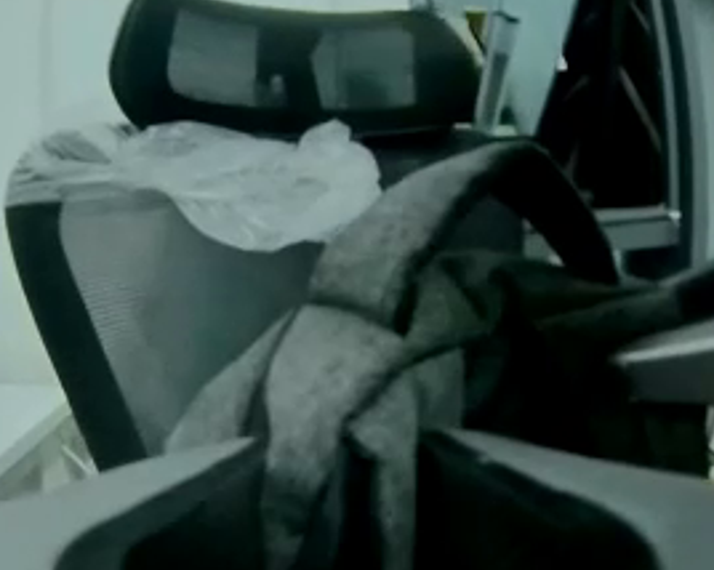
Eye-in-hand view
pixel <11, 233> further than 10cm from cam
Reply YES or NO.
YES

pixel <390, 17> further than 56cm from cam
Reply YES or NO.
NO

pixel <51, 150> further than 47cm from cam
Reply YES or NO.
NO

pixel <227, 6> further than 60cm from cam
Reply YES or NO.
NO

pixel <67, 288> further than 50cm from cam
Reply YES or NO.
NO

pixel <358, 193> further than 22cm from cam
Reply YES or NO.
YES

